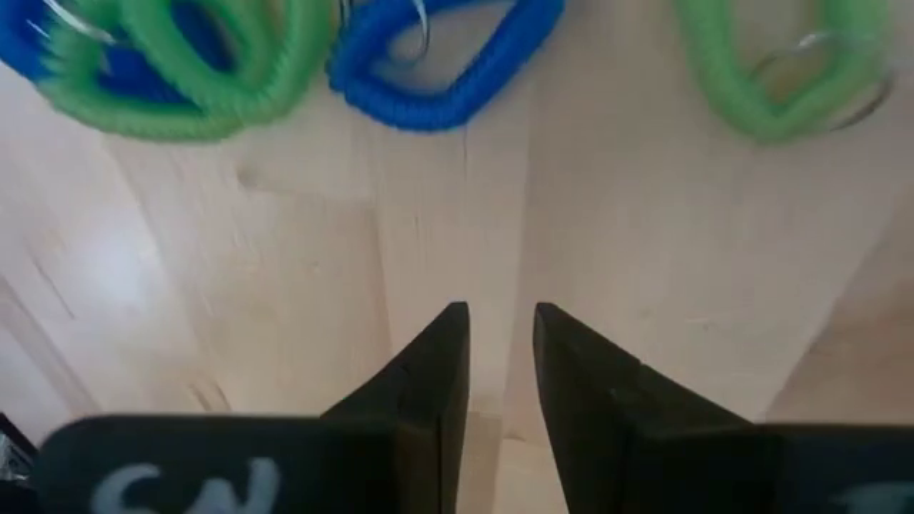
Q1. Would a robot that believes the green keychain seen at 773,122 is further left than the blue keychain seen at 404,109 in this view be mistaken?
A1. Yes.

Q2. If this image had been mistakenly mirrored left-to-right, on which side of the blue keychain seen at 404,109 would the green keychain seen at 773,122 appear, right or left?
A2. Left.

